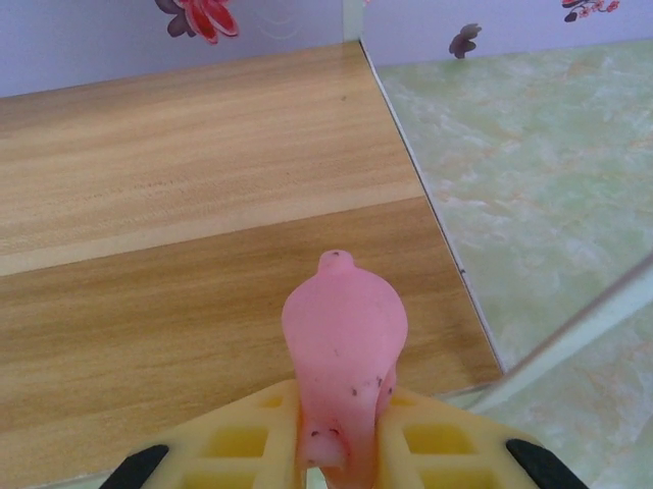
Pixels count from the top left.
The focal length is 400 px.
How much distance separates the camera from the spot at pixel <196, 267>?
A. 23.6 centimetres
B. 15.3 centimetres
B
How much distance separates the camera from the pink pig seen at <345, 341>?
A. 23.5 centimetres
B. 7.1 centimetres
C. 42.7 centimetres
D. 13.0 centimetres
B
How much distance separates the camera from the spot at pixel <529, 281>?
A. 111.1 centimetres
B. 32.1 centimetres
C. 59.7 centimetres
B
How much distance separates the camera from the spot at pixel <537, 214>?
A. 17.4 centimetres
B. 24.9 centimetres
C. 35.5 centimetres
C
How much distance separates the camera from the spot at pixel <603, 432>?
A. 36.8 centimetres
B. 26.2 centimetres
B
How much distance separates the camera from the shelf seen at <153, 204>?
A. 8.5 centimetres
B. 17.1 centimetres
B
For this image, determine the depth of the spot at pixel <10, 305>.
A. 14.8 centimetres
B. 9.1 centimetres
A
